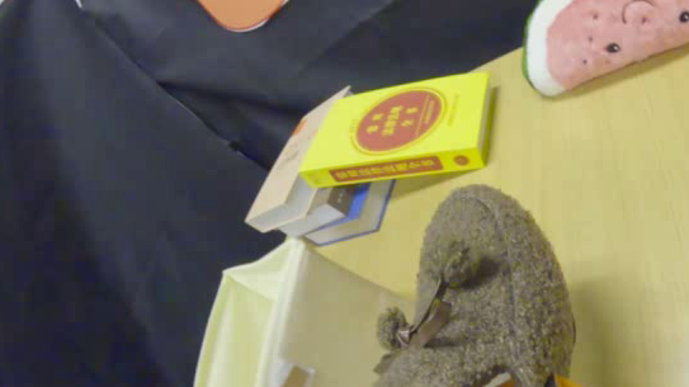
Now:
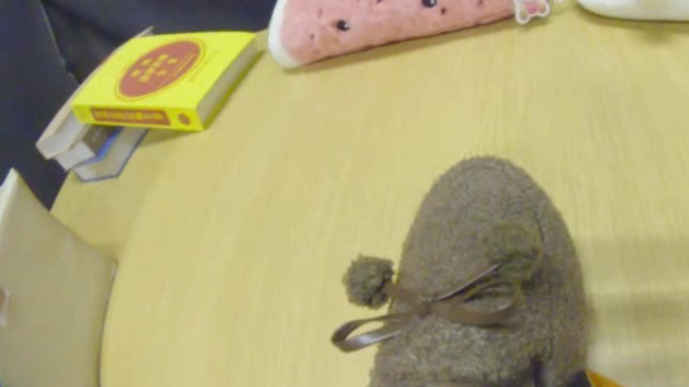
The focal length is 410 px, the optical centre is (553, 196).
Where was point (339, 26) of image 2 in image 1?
[610, 49]
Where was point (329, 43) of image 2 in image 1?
[601, 66]
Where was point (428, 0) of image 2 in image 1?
[683, 16]
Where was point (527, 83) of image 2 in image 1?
out of view
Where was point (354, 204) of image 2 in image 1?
out of view
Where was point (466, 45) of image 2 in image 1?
out of view
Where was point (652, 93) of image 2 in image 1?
out of view
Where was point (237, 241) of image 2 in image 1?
[634, 241]
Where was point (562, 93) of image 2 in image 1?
out of view
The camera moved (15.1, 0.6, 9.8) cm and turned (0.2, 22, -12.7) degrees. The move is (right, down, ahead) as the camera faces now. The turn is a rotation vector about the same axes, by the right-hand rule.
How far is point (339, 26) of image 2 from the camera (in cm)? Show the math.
In image 1: (610, 49)
Lens distortion: too large to triangulate
Depth: about 33.0 cm
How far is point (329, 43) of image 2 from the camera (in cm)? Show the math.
In image 1: (601, 66)
Lens distortion: too large to triangulate
Depth: about 34.6 cm
